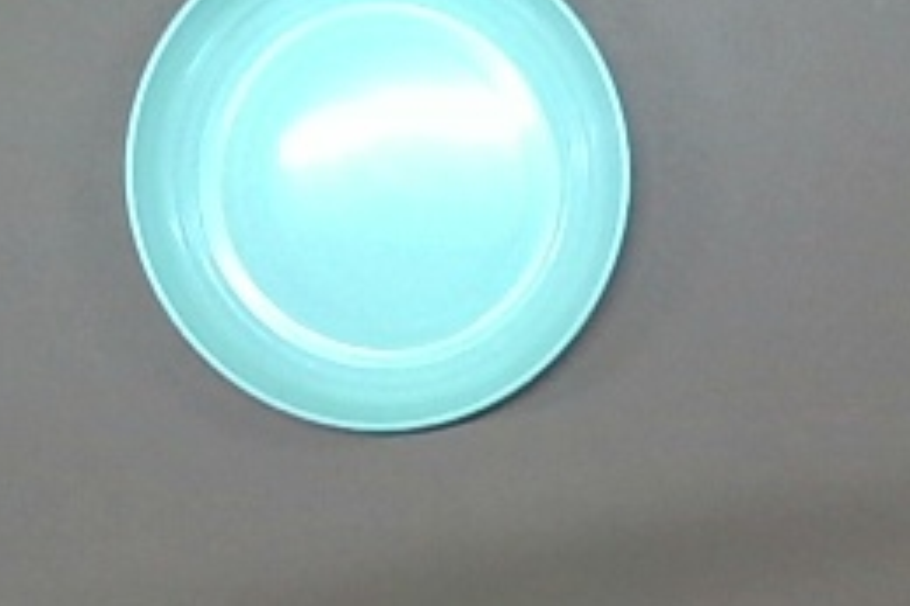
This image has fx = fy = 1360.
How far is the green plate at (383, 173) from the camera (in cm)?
53.1
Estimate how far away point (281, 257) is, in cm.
54.6
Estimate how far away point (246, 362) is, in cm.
54.3
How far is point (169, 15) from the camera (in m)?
0.543
